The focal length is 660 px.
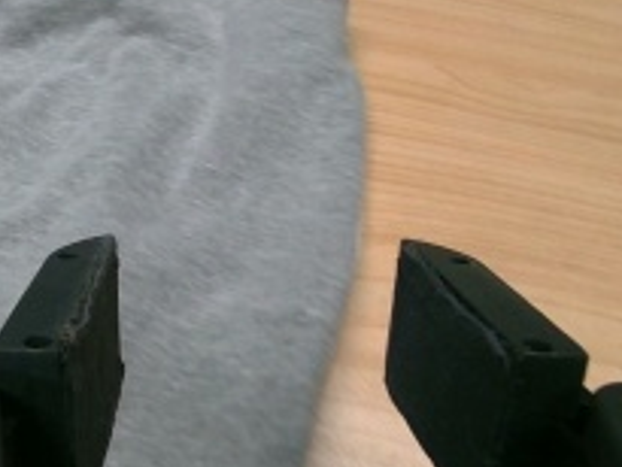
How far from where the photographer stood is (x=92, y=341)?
79 mm

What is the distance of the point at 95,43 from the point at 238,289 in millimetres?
139

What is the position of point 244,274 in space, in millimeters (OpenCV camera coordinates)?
(-19, 12, 186)

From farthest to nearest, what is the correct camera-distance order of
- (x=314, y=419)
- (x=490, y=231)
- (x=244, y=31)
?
1. (x=244, y=31)
2. (x=490, y=231)
3. (x=314, y=419)

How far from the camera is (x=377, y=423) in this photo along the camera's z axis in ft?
0.526

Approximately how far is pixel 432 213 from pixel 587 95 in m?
0.087

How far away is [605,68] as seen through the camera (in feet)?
0.879

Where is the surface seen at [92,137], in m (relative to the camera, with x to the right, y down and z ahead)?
(-0.076, -0.033, 0.222)

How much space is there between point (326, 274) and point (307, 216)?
23 millimetres

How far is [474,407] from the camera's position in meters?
0.080

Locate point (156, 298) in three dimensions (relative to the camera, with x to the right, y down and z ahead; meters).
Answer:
(-0.043, 0.018, 0.178)

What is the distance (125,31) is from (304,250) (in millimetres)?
139

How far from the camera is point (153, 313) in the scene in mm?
174

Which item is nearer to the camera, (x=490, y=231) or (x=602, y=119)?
(x=490, y=231)

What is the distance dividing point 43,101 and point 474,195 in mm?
153

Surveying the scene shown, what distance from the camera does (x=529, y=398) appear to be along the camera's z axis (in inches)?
2.94

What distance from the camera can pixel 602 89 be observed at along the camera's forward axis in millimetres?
259

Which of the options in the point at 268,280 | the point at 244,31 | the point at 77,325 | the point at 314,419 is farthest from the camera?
the point at 244,31

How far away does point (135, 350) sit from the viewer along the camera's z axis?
0.544ft

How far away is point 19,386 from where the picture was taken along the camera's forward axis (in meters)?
0.067

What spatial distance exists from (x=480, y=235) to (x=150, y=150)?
4.26 inches

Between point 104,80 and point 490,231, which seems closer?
point 490,231

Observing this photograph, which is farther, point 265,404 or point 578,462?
point 265,404
